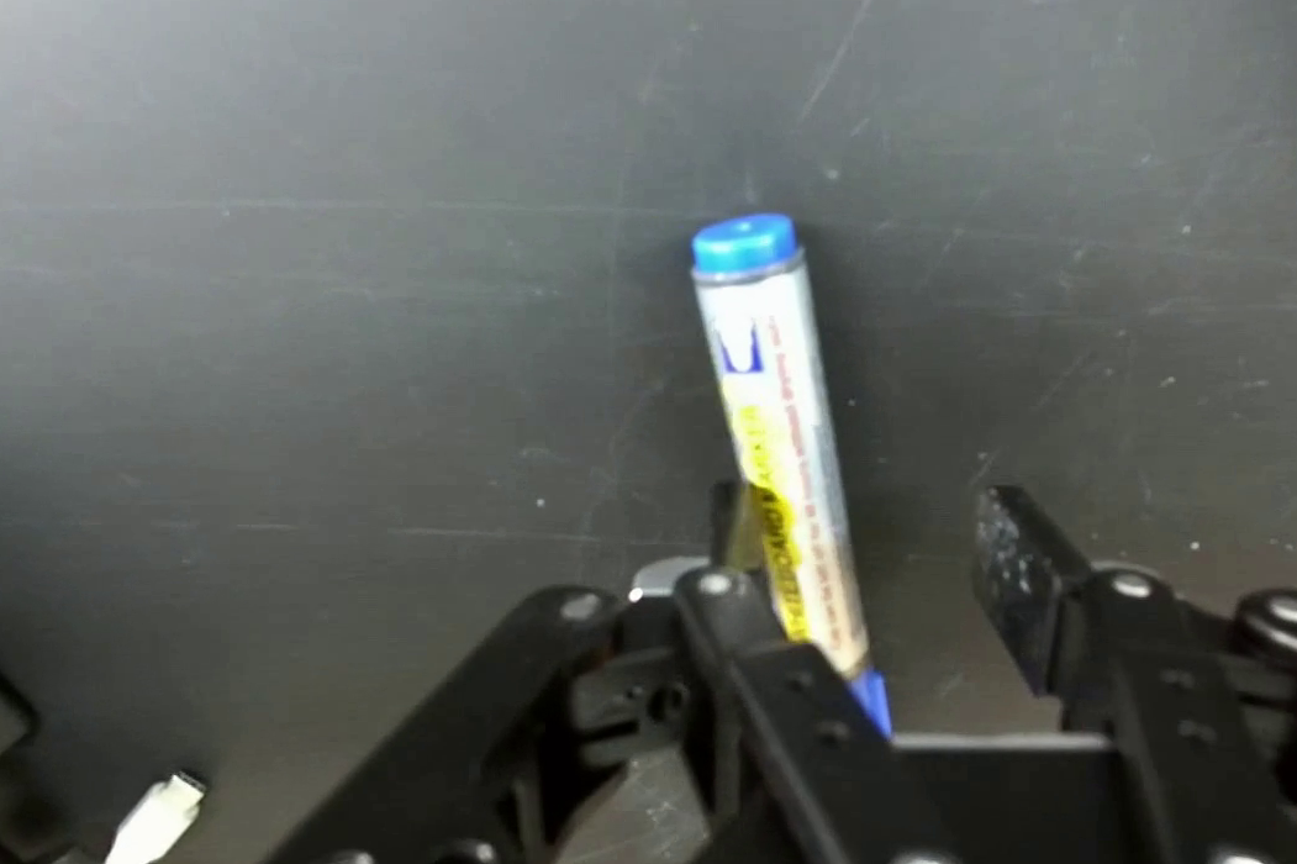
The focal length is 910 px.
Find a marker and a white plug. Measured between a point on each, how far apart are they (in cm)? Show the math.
Marker: at (785, 448), depth ≈ 16.1 cm
White plug: at (154, 826), depth ≈ 21.1 cm
Difference in the image plane ≈ 16.8 cm
Depth difference = 21.1 - 16.1 = 5.0 cm
Total distance = sqrt(difference in the image plane^2 + depth difference^2) = sqrt(16.8^2 + 5.0^2) = 17.5 cm
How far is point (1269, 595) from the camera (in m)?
0.122
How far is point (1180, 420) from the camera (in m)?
0.179
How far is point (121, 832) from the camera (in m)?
0.211
